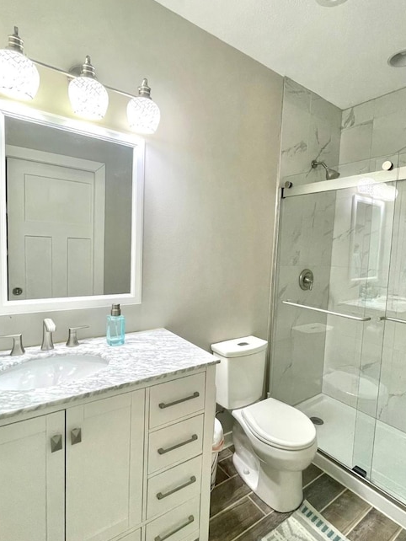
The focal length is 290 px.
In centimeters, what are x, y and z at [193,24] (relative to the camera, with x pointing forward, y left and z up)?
(156, 4, 133)

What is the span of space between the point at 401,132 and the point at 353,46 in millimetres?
736

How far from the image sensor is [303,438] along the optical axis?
1412 mm

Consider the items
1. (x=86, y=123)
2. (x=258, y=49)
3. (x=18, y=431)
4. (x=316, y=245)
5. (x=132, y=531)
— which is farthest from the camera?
(x=316, y=245)

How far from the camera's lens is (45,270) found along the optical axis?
132 centimetres

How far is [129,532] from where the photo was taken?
3.43ft

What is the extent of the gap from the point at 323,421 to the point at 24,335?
2058 mm

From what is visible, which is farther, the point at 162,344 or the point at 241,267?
the point at 241,267

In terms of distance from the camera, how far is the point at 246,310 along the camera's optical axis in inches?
76.4

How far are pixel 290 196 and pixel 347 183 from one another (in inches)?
15.3

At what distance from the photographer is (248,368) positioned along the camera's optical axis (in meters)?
1.74

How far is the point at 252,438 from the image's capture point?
1520 millimetres

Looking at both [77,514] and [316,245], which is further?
[316,245]

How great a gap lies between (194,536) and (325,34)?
8.38 feet

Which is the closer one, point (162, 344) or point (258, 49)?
point (162, 344)

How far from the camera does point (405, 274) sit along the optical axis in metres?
1.93

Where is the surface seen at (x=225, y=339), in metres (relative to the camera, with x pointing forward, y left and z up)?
(1.86, -0.16, -0.45)

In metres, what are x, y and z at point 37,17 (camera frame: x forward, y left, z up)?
(1.21, 0.65, 1.01)

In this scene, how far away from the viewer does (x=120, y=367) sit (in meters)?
1.09

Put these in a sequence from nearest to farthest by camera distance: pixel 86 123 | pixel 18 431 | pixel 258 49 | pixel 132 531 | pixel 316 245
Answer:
1. pixel 18 431
2. pixel 132 531
3. pixel 86 123
4. pixel 258 49
5. pixel 316 245

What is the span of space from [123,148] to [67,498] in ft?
4.59

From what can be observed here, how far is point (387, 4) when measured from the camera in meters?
1.31

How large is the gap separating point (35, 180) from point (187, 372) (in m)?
1.03
